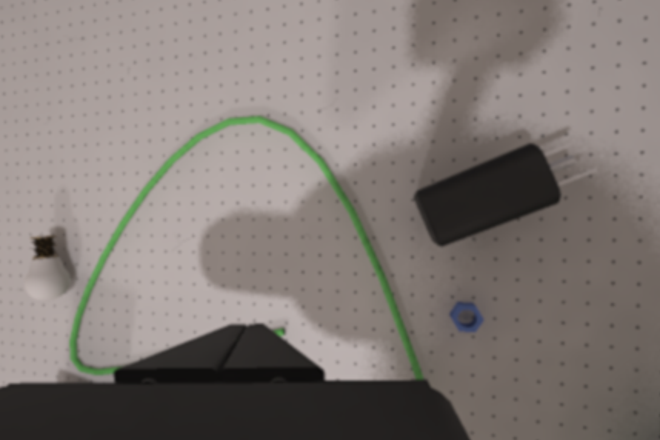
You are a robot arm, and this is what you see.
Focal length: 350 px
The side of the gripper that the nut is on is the right.
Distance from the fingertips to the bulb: 15 cm.
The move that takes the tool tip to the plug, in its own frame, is 10 cm right, 5 cm up and 1 cm forward.
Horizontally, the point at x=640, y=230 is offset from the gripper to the right.
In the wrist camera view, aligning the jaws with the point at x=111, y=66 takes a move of 10 cm left and 12 cm up.
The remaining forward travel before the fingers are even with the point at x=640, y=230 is 2 cm.
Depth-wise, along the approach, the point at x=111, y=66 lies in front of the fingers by 11 cm.
